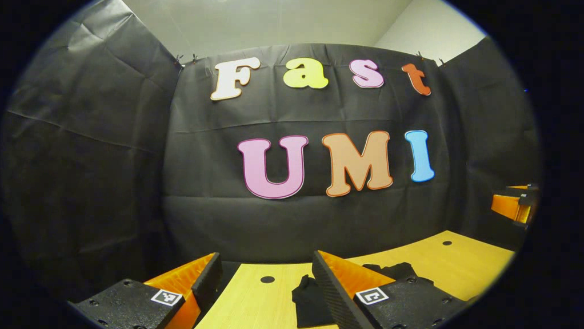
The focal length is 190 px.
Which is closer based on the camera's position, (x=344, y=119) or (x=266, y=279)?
(x=266, y=279)

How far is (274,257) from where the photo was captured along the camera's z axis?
0.693 meters

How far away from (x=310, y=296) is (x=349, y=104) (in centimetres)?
87.5

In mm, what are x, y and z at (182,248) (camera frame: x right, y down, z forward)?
(-509, 463, 663)

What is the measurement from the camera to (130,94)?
440mm

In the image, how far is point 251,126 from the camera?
804 mm

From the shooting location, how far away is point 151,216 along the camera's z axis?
57.2 centimetres

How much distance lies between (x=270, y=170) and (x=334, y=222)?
37.9cm

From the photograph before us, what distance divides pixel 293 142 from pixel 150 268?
88.9 cm

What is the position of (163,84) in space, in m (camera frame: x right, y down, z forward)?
(-0.655, -0.490, 0.687)

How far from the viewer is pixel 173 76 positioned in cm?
77.3

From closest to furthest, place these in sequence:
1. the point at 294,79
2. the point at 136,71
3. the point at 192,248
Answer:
the point at 136,71 < the point at 192,248 < the point at 294,79

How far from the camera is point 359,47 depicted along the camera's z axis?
811mm

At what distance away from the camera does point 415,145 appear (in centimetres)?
73.6

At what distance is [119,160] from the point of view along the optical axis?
0.413 metres

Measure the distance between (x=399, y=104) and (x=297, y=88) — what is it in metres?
0.526

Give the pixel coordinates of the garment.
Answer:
(311, 310)

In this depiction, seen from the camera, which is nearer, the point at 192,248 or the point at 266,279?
the point at 266,279
